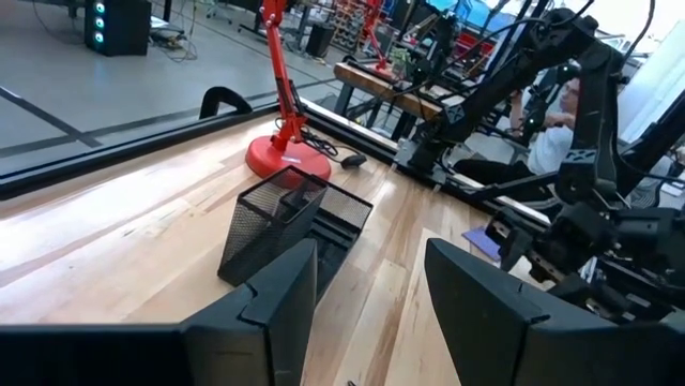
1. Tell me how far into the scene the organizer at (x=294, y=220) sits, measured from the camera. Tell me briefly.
Somewhere near 32.7 cm.
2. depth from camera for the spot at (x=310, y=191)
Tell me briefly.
Looks like 40.9 cm.
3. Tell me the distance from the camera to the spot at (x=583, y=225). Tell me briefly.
Roughly 44.6 cm.
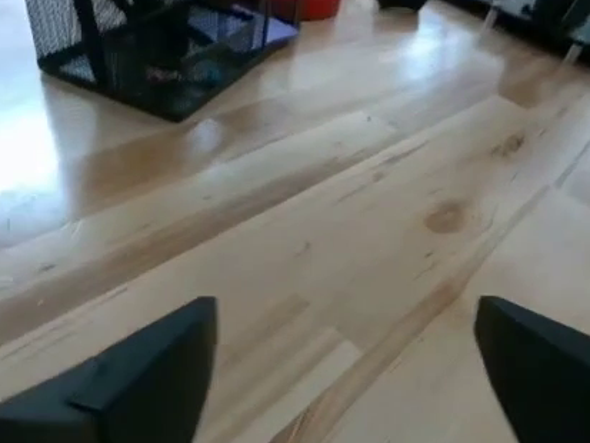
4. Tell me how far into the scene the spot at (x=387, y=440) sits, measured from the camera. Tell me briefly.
Somewhere near 15.9 cm.
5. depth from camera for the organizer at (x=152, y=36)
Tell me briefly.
Looks like 32.1 cm.
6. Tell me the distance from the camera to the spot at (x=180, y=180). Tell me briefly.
Roughly 24.7 cm.
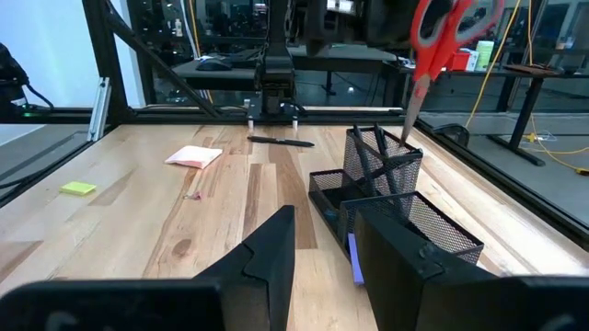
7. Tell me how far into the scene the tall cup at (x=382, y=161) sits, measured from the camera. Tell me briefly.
Somewhere near 35.5 cm.
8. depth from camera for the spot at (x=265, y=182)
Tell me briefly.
Looks like 48.1 cm.
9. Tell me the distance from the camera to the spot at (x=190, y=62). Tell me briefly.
Roughly 110.2 cm.
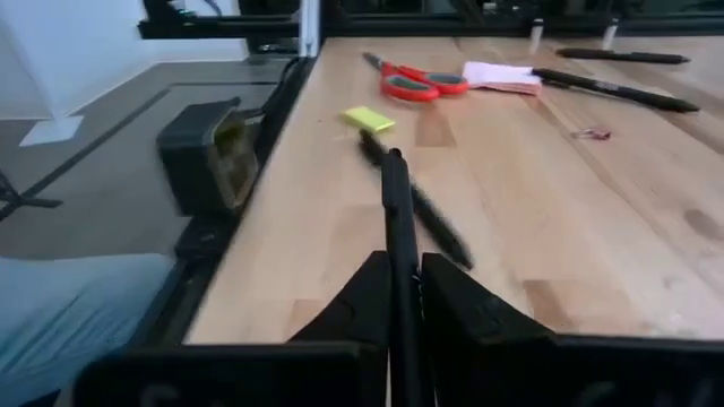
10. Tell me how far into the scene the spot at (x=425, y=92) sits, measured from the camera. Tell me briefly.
Somewhere near 32.1 cm.
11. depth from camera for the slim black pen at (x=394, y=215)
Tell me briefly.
Looks like 11.6 cm.
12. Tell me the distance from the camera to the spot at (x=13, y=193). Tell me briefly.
Roughly 163.5 cm.
